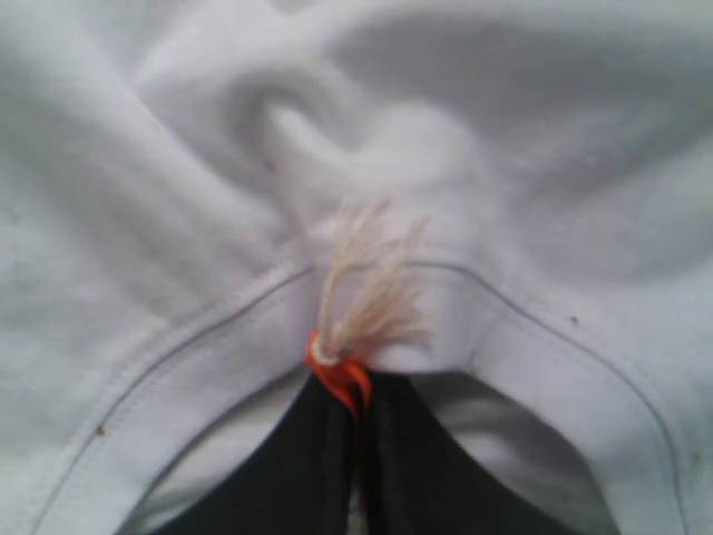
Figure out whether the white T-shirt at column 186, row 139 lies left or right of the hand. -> Left.
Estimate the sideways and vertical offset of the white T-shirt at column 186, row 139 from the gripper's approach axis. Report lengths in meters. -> Left 0.037 m, then up 0.051 m.
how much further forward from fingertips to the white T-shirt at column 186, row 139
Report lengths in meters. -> 0.017 m.
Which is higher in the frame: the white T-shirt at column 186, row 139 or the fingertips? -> The white T-shirt at column 186, row 139.
